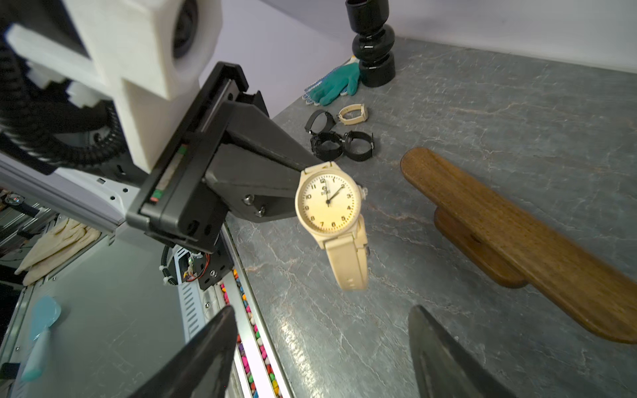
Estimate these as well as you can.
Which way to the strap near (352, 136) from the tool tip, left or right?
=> right
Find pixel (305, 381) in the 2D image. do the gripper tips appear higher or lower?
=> higher
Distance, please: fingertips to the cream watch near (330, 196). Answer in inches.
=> 2.0 inches
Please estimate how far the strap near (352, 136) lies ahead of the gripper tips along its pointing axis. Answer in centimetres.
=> 42.4 centimetres
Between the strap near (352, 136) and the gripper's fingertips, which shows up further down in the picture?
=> the gripper's fingertips
